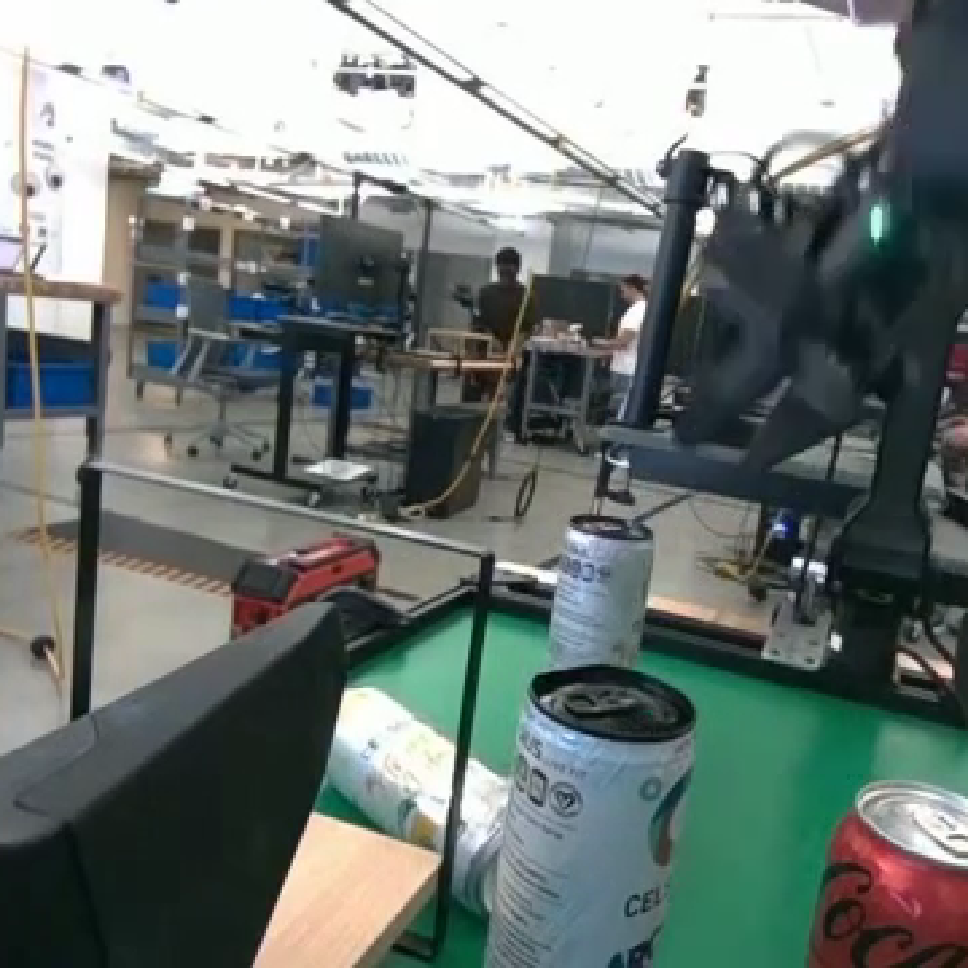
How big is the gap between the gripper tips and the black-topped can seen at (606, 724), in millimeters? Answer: I estimate 160 mm.
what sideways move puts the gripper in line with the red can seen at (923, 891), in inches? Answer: It's 3.9 in to the right.
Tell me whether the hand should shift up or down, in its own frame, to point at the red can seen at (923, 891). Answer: Move the gripper down.
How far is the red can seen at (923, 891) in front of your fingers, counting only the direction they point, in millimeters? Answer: Approx. 119 mm.
